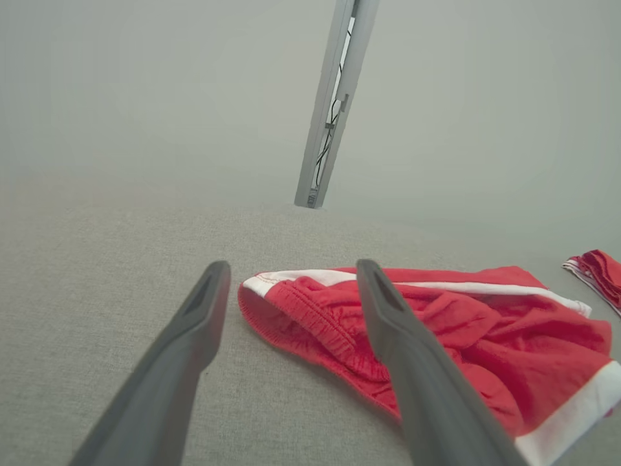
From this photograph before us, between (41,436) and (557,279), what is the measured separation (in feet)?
1.87

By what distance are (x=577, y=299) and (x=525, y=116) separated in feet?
1.52

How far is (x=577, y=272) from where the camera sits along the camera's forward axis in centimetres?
47.1

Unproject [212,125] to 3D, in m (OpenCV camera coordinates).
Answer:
(-0.209, -0.227, 0.675)

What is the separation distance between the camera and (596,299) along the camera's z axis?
1.351 feet

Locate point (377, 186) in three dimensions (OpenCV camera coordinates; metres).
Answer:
(0.159, -0.110, 0.775)

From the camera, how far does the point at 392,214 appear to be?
81.1 cm

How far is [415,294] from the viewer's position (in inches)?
9.60

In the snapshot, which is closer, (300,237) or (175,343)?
(175,343)

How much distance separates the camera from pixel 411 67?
0.65 metres

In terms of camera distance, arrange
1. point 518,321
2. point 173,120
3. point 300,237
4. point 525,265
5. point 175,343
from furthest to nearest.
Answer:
point 173,120 > point 525,265 > point 300,237 > point 518,321 > point 175,343

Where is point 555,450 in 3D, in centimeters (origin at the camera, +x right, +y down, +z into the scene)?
(15.9, 14.1, 19.7)

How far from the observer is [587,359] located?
0.21 meters

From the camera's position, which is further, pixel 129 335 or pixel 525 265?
pixel 525 265

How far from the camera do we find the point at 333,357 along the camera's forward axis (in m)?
0.21

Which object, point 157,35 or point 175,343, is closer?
point 175,343

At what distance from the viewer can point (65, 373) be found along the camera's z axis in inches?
7.24

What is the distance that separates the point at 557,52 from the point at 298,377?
0.80m

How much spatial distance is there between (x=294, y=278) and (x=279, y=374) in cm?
6.7

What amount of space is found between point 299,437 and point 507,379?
15.3 centimetres

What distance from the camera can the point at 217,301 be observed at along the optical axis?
88mm

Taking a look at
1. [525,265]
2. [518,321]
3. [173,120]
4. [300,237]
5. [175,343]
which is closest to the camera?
[175,343]

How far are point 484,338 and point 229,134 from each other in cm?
61.5
